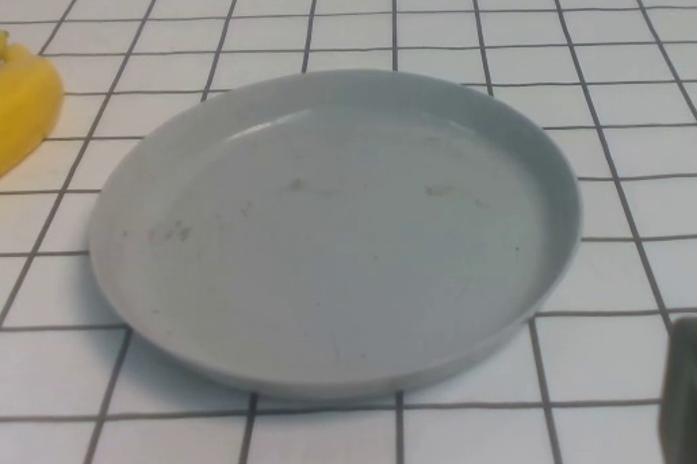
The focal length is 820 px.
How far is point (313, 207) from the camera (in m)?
0.351
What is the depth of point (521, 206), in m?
0.348
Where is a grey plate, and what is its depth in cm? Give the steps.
Location: (329, 226)
Opposite edges: (93, 272), (579, 198)
Apparent size = sqrt((579 - 93)**2 + (272 - 198)**2) = 492 px
Physical size ~ 18.8 cm
Depth = focal length * physical size / apparent size = 820 * 18.8 / 492 = 31.3 cm
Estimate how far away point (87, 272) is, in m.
0.326
